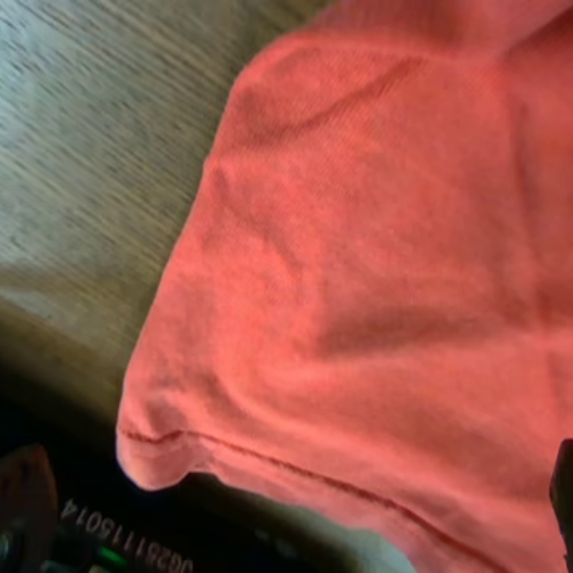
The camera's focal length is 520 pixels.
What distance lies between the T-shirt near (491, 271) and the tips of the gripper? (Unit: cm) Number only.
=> 5.5
